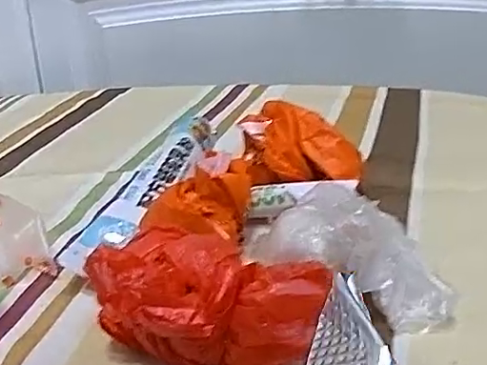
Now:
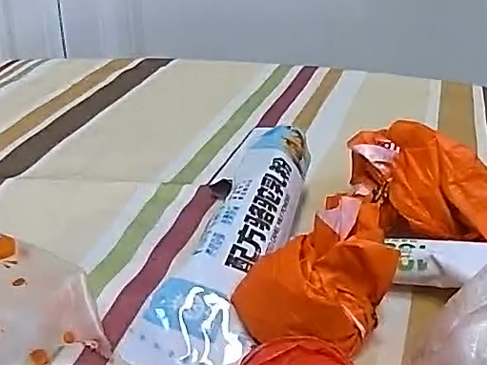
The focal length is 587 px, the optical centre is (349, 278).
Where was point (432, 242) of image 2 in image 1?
[291, 184]
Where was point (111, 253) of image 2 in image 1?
[67, 218]
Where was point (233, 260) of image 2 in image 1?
[142, 202]
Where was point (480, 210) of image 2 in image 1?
[327, 157]
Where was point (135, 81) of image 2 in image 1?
[97, 106]
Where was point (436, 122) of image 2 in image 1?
[333, 112]
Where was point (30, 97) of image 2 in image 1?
[11, 124]
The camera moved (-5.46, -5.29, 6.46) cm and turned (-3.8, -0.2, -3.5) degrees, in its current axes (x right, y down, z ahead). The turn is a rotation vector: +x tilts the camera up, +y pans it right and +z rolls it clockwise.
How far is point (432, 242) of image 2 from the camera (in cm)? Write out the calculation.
Match in image 1: (291, 184)
Lens distortion: small
Corrected for the turn = (291, 184) rotated by (3.8, 0.2, 3.5) degrees = (299, 140)
Parallax in x = 299 − 432 = -133 px
Pixels from centre = 299 − 349 = -50 px
Depth = (focal length × move right − pixels from centre × move ahead) ÷ parallax = (587 × (-5.46) − (-50) × 6.46) ÷ (-133) = (-3205.02 − (-323)) ÷ (-133) = -2882.02 ÷ (-133) = 21.7 cm
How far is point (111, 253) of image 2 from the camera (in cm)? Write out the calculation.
Match in image 1: (67, 218)
Lens distortion: too large to triangulate
Estimated depth ≈ 23.5 cm
